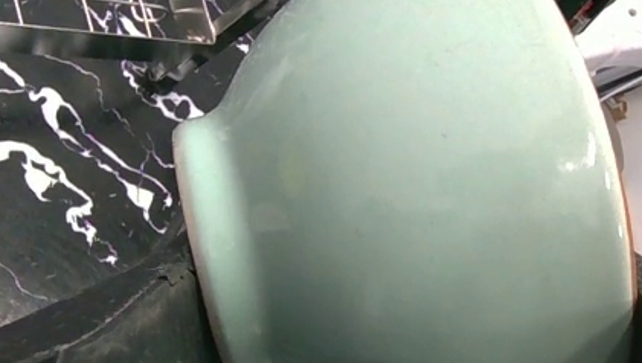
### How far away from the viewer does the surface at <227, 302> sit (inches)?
It's about 4.6 in away.

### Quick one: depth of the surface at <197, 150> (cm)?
Looks like 12.1 cm.

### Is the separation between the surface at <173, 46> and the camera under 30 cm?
No.

